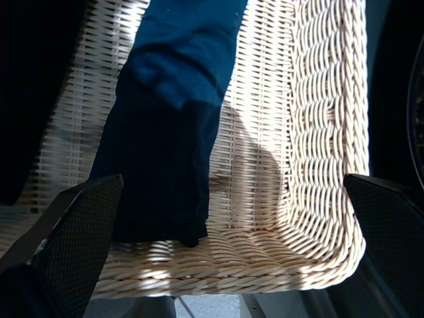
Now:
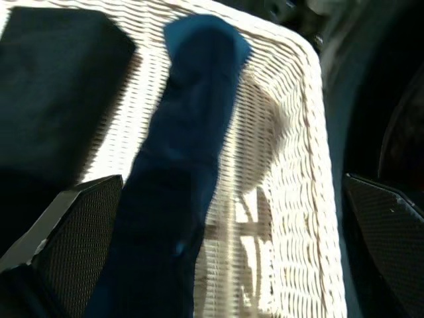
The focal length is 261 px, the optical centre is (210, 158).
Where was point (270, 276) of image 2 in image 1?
[292, 174]
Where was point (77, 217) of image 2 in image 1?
on the gripper
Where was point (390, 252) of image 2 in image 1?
on the gripper
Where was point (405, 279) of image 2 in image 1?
on the gripper
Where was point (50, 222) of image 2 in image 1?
on the gripper
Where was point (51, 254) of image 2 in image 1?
on the gripper
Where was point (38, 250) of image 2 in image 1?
on the gripper
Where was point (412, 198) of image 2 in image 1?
on the gripper
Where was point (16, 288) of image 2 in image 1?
on the gripper
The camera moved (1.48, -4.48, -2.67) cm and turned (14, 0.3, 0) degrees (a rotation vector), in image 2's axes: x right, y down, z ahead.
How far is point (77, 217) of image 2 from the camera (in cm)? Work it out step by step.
Match in image 1: it moves with the camera, so can't triangulate
Depth by eye ≈ 7.4 cm
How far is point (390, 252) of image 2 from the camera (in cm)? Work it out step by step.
Match in image 1: it moves with the camera, so can't triangulate
Depth by eye ≈ 7.7 cm
